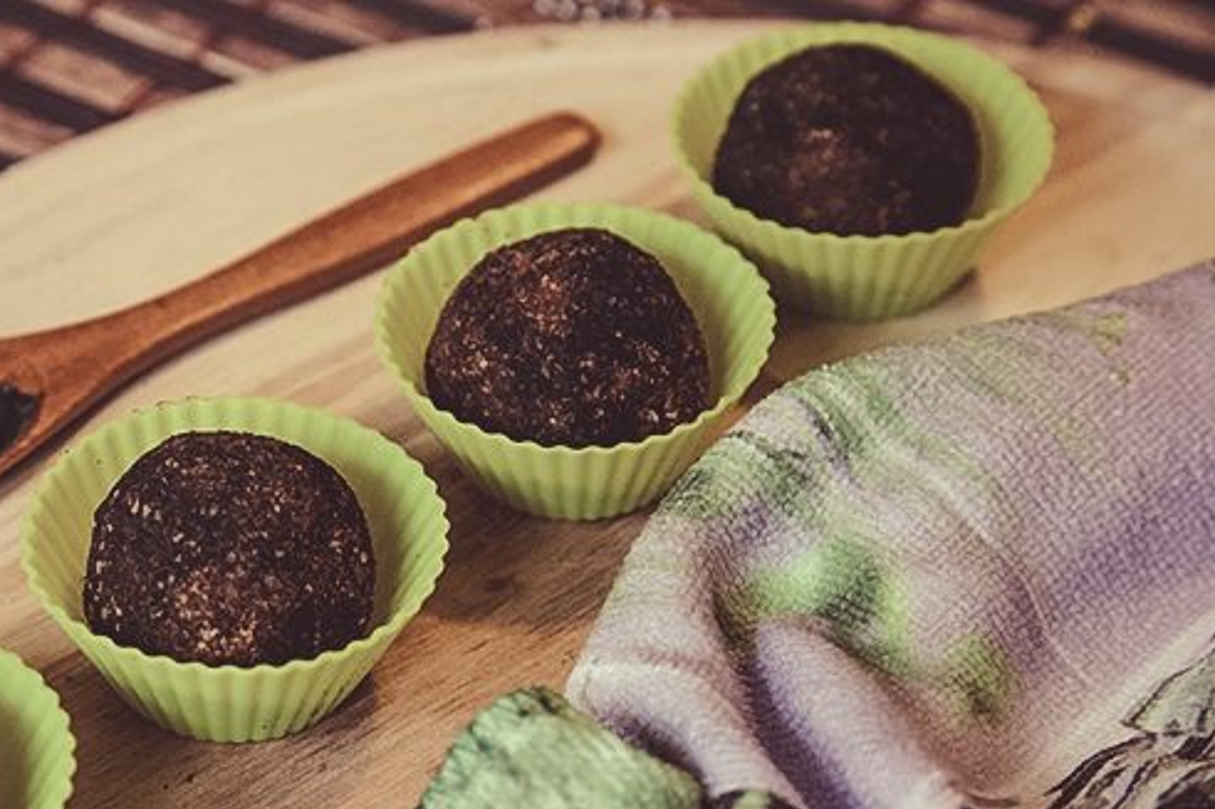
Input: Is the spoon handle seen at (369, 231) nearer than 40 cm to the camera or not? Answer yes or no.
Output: No.
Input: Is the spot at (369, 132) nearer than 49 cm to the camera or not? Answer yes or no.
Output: No.
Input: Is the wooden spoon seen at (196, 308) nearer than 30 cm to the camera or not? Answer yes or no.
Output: No.
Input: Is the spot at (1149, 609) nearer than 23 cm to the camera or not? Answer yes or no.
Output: No.
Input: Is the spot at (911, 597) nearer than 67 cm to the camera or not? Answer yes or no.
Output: Yes.
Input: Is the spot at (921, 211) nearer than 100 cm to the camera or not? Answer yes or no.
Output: Yes.
